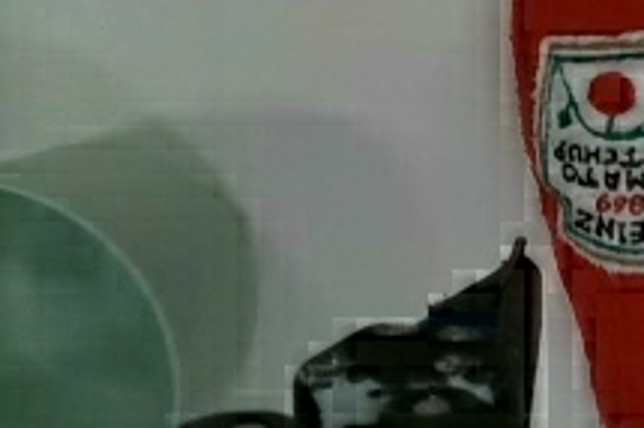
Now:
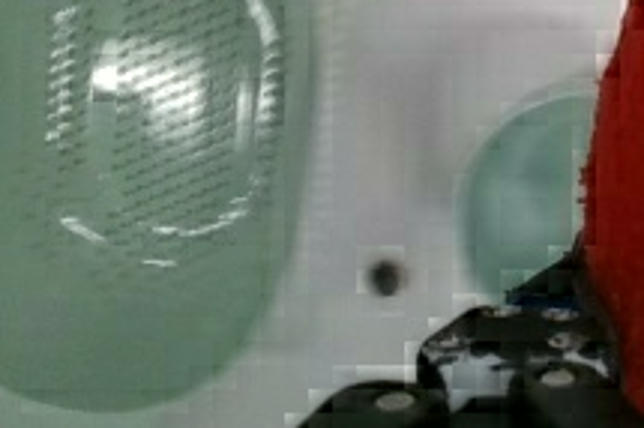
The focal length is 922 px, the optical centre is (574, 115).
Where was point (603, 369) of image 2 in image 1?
on the gripper
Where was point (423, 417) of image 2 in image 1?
on the gripper
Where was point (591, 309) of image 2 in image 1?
on the gripper
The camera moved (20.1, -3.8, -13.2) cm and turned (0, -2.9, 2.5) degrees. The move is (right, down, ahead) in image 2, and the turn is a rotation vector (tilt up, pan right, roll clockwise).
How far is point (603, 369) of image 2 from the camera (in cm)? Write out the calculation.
Match in image 1: it moves with the camera, so can't triangulate
Depth ≈ 11.5 cm
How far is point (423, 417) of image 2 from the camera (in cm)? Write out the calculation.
Match in image 1: it moves with the camera, so can't triangulate
Depth ≈ 10.0 cm
